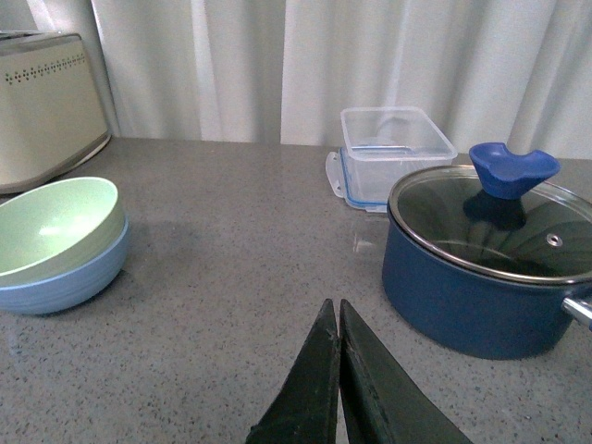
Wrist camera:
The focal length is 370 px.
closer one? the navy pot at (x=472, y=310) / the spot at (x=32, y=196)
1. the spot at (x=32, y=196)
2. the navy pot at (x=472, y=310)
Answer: 2.
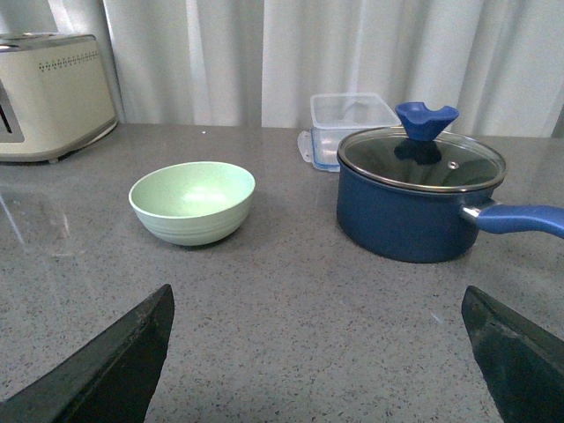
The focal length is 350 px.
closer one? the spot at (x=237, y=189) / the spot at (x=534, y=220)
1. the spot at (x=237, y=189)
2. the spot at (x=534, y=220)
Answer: 2.
